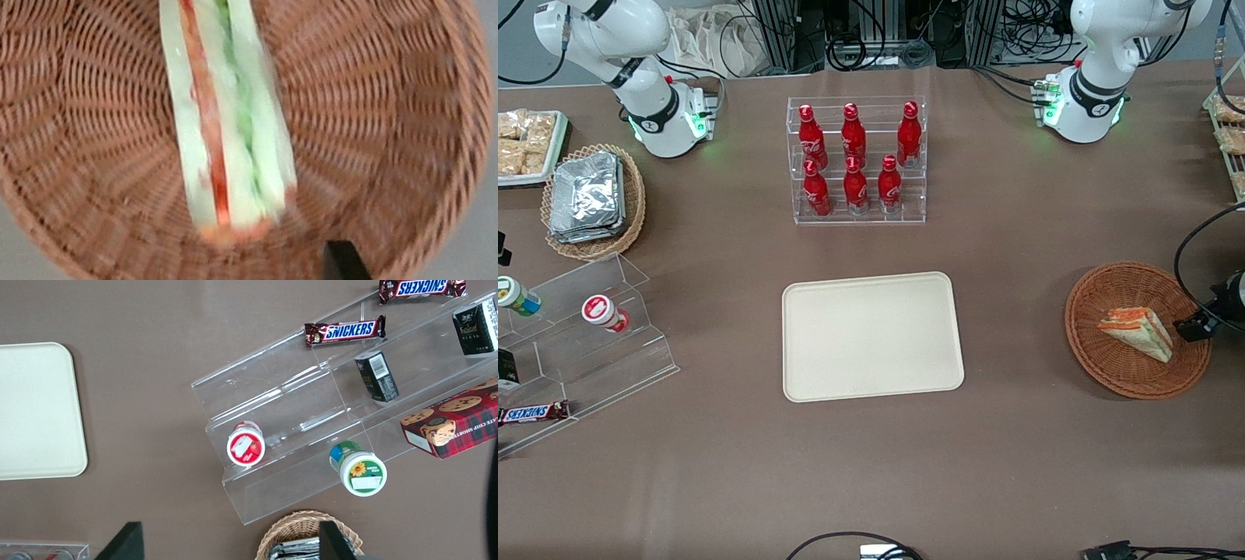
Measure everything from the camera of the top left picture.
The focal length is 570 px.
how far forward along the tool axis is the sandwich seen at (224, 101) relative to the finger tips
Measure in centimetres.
roughly 11.9 centimetres

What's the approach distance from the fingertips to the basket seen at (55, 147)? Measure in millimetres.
roughly 214 millimetres

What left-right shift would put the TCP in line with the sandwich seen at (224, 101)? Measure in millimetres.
23 millimetres right

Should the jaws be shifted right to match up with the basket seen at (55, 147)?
no

